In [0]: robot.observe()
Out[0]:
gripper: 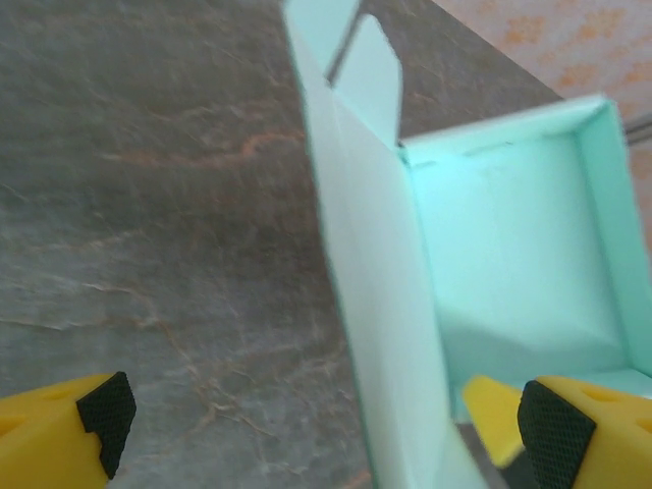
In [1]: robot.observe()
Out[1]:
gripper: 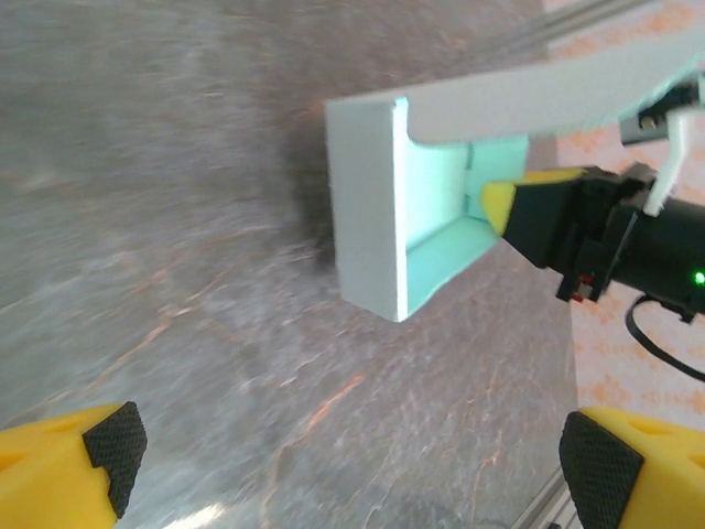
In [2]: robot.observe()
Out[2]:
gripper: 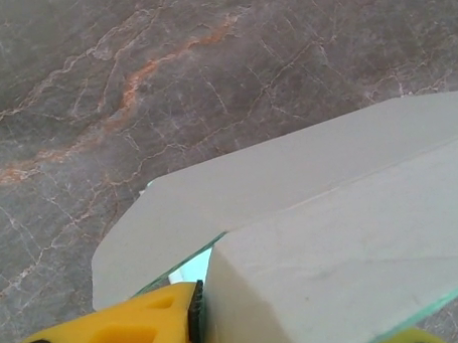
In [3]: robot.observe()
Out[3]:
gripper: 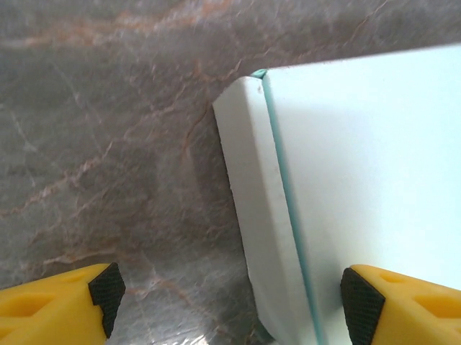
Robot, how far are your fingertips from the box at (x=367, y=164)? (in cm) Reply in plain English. The fingertips are 6.3 cm from the box at (x=367, y=164).
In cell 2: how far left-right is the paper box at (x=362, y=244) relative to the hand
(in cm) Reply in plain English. 2.2 cm to the right, more or less.
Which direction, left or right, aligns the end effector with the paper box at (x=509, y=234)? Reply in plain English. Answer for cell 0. Easy: right.
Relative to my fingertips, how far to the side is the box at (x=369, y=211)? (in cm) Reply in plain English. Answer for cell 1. My estimate is 0.7 cm to the right.
